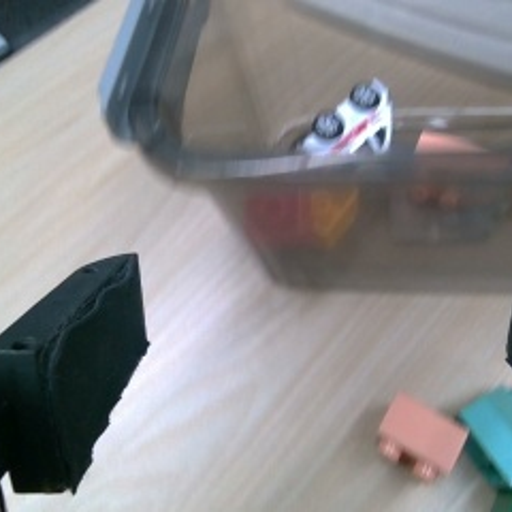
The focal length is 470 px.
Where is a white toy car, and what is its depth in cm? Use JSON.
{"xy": [353, 126], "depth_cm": 25.1}
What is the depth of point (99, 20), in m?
0.407
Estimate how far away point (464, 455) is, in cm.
20.9
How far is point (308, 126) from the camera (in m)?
0.311
